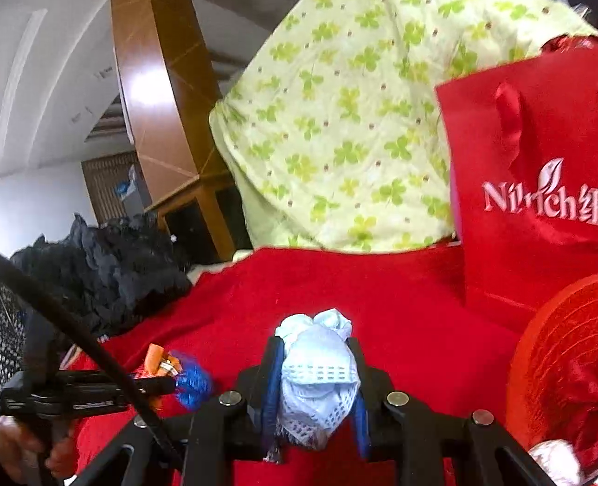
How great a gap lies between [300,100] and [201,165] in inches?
19.72

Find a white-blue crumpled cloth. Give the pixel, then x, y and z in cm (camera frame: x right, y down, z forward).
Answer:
[316,386], at (0.6, 4.9, 8.9)

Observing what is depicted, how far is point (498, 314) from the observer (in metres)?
0.314

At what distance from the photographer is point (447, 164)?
30.79 inches

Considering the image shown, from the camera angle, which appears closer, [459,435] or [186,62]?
[459,435]

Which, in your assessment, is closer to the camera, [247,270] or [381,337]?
[381,337]

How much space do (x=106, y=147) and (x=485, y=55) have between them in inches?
196.39

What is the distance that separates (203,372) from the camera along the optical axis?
40.5cm

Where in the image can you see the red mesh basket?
[592,312]

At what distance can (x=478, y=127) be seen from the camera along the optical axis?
269 mm

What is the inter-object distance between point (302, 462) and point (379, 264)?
0.549 metres

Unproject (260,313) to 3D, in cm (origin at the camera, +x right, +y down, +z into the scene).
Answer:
(-9.3, 16.9, 67.1)

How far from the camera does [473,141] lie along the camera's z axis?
285mm

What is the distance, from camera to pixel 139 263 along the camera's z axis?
852mm

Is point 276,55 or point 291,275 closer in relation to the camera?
point 291,275

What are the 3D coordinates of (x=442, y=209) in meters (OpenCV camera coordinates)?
(0.452, -0.113, 0.818)

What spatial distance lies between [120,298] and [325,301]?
0.624m

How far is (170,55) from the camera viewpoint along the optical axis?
105.9 centimetres

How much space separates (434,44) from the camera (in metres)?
0.559
